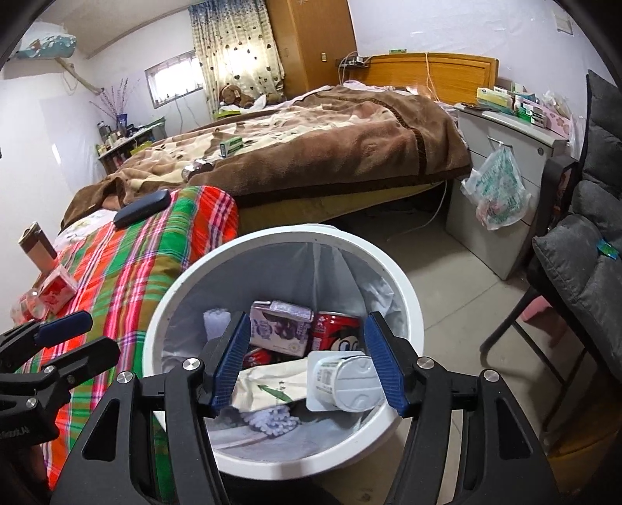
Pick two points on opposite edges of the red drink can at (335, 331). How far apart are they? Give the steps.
True size ≈ 3.9 cm
Edge pixels: (335, 350), (336, 312)
Size in the image = √((336 - 335)² + (350 - 312)²) = 38 px
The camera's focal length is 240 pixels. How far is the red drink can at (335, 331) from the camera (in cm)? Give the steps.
Distance from the camera = focal length × true size / size in the image = 240 × 3.9 / 38 = 24.6 cm
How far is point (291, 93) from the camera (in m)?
2.079
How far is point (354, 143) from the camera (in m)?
0.658
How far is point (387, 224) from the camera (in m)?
1.045
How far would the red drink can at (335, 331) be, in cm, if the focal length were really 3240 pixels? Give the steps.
Distance from the camera = focal length × true size / size in the image = 3240 × 3.9 / 38 = 332.5 cm
